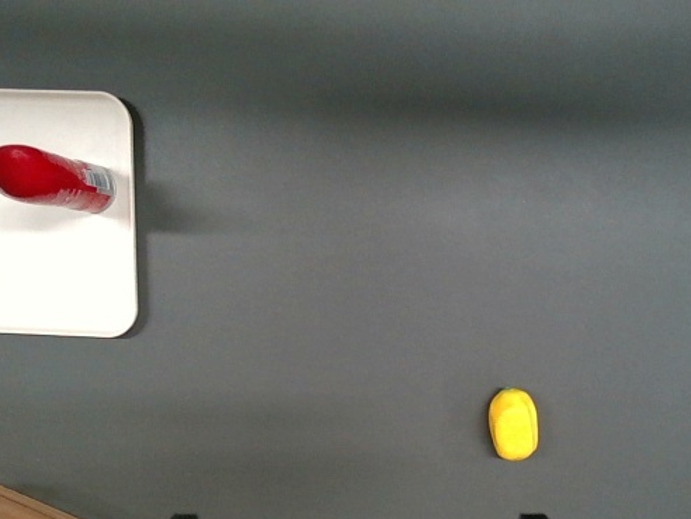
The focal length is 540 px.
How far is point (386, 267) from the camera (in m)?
0.594
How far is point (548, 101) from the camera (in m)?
0.564
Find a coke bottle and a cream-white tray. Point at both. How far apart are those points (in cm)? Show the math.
Coke bottle: pixel (27, 175), depth ≈ 46.5 cm
Cream-white tray: pixel (30, 266), depth ≈ 60.7 cm
Offset in the image plane ≈ 11.0 cm
Depth offset = 60.7 − 46.5 = 14.2 cm
Straight-line distance = √(offset in the image plane² + depth offset²) = √(11.0² + 14.2²) = 18.0 cm
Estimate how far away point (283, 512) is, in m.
0.639
